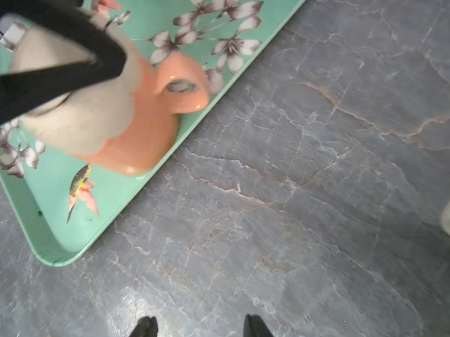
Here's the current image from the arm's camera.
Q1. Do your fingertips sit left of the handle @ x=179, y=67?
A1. no

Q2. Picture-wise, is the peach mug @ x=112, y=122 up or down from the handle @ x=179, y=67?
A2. down

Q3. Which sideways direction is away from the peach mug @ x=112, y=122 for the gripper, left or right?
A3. right

